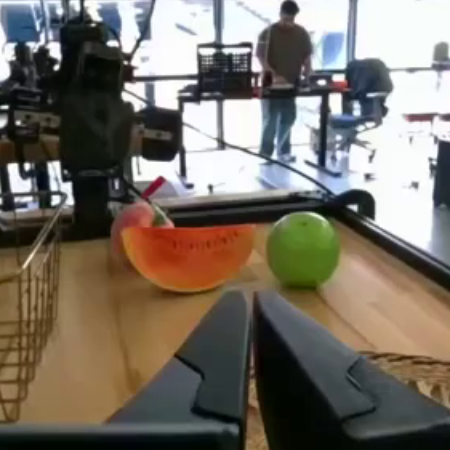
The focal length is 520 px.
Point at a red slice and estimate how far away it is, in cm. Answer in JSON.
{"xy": [186, 258], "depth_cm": 55.2}
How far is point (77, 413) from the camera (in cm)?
37.7
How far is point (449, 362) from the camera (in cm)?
41.0
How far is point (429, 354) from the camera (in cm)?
44.0
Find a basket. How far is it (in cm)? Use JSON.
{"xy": [225, 58], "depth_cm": 428.0}
